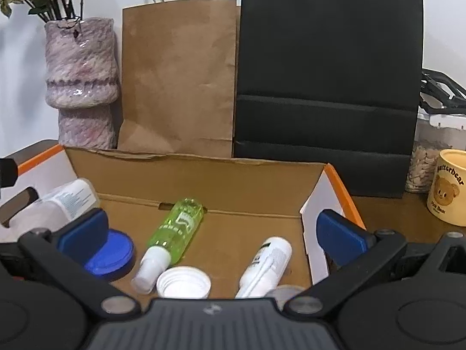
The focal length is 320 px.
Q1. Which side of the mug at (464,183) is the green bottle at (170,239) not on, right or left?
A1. Right.

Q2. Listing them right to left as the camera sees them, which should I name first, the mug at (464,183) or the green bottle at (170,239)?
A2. The mug.

